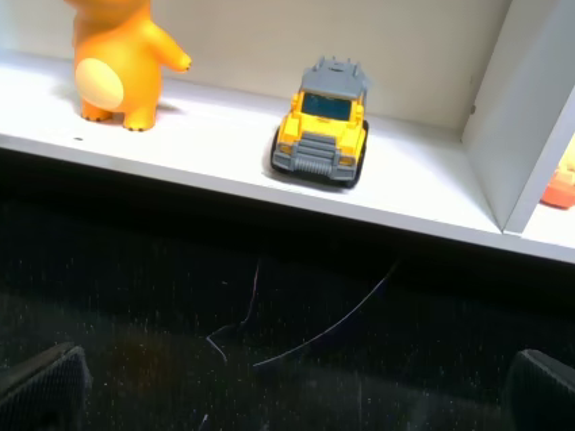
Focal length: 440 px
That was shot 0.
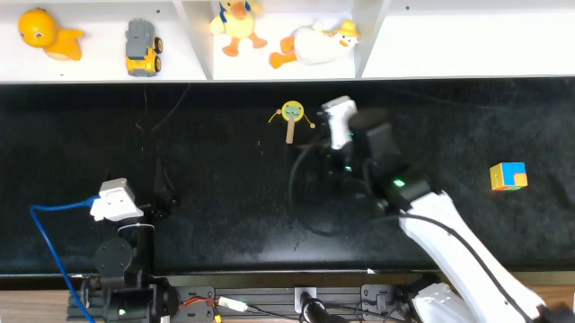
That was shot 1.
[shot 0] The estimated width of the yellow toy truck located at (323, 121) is 5 centimetres.
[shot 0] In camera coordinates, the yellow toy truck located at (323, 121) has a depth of 29 centimetres.
